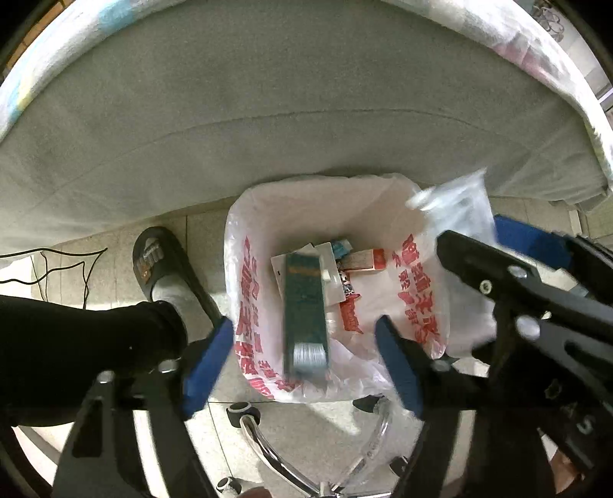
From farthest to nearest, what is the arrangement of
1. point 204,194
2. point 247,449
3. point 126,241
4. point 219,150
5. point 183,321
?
point 126,241 > point 247,449 > point 183,321 > point 204,194 > point 219,150

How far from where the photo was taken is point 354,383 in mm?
198

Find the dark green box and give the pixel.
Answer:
(305,307)

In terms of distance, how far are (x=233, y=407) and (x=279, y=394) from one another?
0.256 meters

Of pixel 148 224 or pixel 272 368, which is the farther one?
pixel 148 224

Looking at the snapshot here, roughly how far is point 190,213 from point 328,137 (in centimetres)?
37.4

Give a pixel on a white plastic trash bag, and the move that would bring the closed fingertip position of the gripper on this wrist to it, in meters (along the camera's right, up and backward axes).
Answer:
[249, 291], offset (-0.060, -0.004, -0.123)

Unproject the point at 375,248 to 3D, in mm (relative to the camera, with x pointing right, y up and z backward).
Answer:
(110, 13, -351)

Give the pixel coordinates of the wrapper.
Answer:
(460, 207)

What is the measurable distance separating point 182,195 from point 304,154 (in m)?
0.126

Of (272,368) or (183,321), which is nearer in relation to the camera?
(272,368)

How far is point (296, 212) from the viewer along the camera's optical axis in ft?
0.924

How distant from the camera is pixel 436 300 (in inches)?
9.05

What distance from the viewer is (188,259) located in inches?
16.80

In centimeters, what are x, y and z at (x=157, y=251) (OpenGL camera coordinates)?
(-26.2, 1.0, -36.3)

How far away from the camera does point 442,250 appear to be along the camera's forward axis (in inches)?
4.04

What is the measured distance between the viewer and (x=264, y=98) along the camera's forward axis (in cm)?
10.1

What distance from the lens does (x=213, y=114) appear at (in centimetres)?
10.4

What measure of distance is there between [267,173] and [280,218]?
89 mm

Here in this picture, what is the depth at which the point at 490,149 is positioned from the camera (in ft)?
0.512
